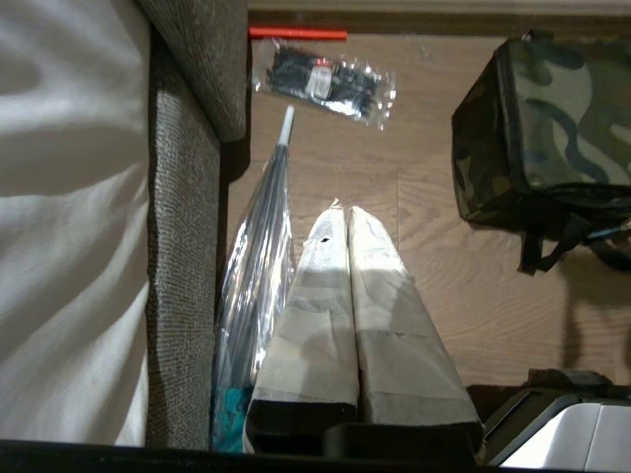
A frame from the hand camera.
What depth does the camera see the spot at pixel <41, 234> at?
Approximately 19.2 centimetres.

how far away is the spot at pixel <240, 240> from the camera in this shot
That's 63.8 centimetres.

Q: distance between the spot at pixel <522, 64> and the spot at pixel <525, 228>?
Best guess: 25.2 centimetres.

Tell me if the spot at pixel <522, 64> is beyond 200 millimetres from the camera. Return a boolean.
true

